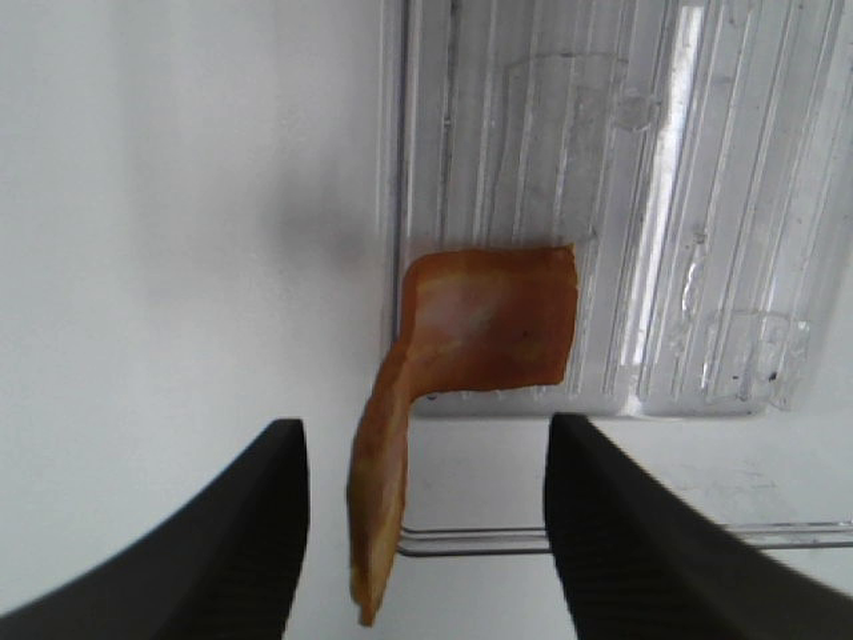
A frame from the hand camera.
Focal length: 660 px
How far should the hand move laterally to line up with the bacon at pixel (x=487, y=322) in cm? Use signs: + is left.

-1.9

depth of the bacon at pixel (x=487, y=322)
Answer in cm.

18.7

